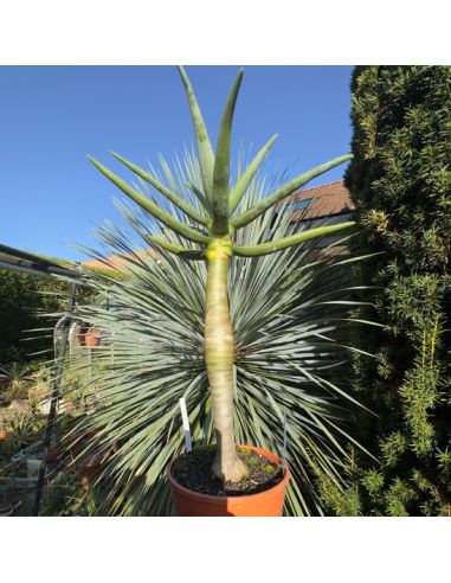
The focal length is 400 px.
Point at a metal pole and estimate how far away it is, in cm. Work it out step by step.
Position in the image: (55, 397)
Opposite edges: (33, 516), (73, 283)
Span in the image = √((73 - 33)² + (516 - 283)²) = 236 px
Real span ≈ 98.5 cm
Depth = focal length · real span / span in the image = 400 · 98.5 / 236 = 166.9 cm
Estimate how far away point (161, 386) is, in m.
1.455
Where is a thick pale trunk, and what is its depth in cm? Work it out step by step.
Position in the image: (221, 365)
Opposite edges: (214, 247), (229, 481)
Span in the image = √((229 - 214)² + (481 - 247)²) = 234 px
Real span ≈ 49.4 cm
Depth = focal length · real span / span in the image = 400 · 49.4 / 234 = 84.4 cm
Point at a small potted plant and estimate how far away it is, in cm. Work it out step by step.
Position in the image: (218, 324)
Opposite edges: (229, 512), (239, 71)
Span in the image = √((239 - 229)² + (512 - 71)²) = 441 px
Real span ≈ 93.1 cm
Depth = focal length · real span / span in the image = 400 · 93.1 / 441 = 84.4 cm
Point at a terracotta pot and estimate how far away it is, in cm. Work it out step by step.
Position in the image: (231, 503)
Opposite edges: (174, 503), (284, 492)
Span in the image = √((284 - 174)² + (503 - 492)²) = 111 px
Real span ≈ 22.6 cm
Depth = focal length · real span / span in the image = 400 · 22.6 / 111 = 81.4 cm
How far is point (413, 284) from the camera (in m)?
0.998
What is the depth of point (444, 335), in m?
0.968
